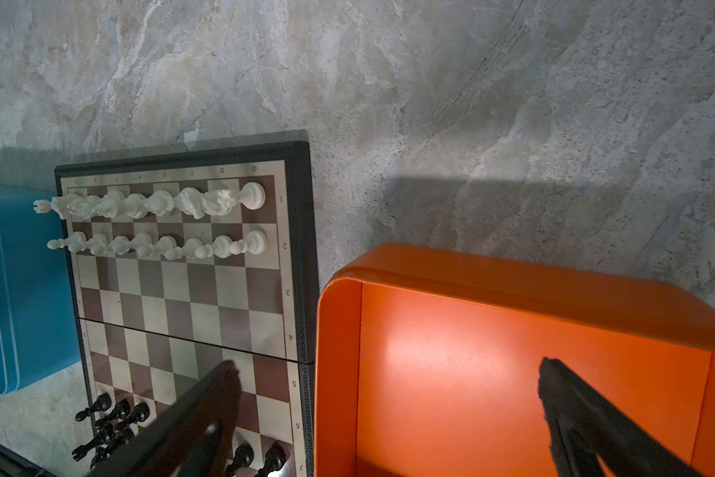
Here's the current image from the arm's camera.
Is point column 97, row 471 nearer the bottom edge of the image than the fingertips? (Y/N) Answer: Y.
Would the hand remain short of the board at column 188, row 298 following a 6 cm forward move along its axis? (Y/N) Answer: Y.
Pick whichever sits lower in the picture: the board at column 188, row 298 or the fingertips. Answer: The fingertips.
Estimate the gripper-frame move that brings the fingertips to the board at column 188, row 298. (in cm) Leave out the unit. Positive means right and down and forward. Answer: -16.2, 9.0, 13.0
